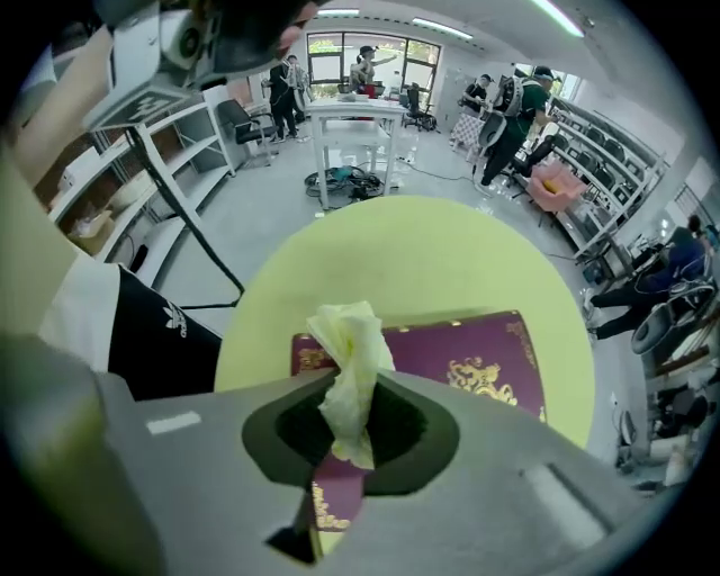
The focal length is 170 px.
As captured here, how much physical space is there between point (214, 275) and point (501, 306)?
4.938ft

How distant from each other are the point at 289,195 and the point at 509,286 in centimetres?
175.9

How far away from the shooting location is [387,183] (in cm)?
119.4

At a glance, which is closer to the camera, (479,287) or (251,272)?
(479,287)

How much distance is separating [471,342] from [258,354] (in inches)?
7.96

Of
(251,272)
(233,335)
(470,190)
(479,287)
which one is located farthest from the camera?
(470,190)

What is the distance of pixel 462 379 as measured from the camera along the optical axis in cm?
10.8

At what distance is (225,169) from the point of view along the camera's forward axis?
4.798ft

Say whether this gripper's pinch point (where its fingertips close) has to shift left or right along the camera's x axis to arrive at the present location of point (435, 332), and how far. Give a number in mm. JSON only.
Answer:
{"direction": "right", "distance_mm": 70}

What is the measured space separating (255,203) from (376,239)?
170.5 centimetres

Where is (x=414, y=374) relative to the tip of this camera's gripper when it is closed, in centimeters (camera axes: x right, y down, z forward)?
(4.8, 1.3, 0.5)

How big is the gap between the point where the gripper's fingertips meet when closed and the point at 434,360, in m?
0.067

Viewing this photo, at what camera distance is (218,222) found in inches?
50.49

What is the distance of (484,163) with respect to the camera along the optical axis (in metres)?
2.294

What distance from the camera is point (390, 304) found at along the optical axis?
187 mm

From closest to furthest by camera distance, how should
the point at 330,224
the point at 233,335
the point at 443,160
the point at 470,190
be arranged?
the point at 233,335 < the point at 330,224 < the point at 470,190 < the point at 443,160

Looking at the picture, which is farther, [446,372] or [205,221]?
[205,221]

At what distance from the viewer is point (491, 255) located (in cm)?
22.7

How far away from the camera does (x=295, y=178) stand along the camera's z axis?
1.611m

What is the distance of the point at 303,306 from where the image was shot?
0.183 metres

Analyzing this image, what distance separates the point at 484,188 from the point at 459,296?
258.6 cm

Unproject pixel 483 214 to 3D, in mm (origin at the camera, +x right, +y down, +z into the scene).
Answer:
(248, -137, 277)

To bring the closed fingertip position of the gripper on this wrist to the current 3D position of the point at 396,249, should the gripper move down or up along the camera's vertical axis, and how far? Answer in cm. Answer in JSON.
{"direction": "up", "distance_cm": 10.0}

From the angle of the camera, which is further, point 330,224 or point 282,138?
point 282,138

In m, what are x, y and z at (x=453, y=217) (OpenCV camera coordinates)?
(0.169, -0.116, 0.264)

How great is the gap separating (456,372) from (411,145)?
3.330 metres

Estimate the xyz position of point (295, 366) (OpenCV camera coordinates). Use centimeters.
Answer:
(-4.7, 6.2, 11.4)
